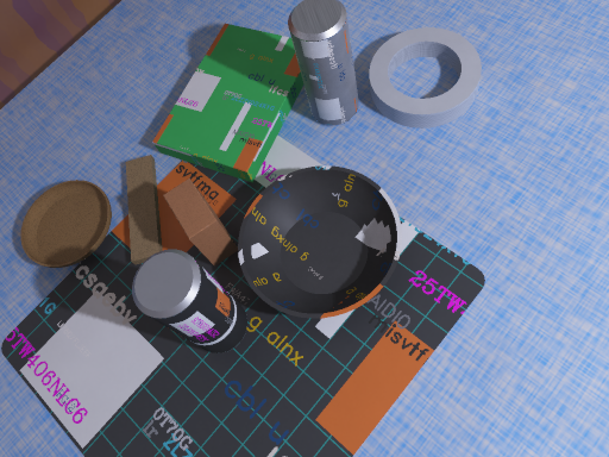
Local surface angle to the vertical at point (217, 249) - 0 deg
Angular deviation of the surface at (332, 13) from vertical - 90 deg
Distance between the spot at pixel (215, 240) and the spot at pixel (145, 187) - 5 inches
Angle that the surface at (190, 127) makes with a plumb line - 90 deg
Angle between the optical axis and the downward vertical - 26 deg
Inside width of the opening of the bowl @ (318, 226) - 6 inches
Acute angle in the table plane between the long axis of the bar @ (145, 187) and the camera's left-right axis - 79 deg
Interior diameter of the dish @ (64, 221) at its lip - 4 inches
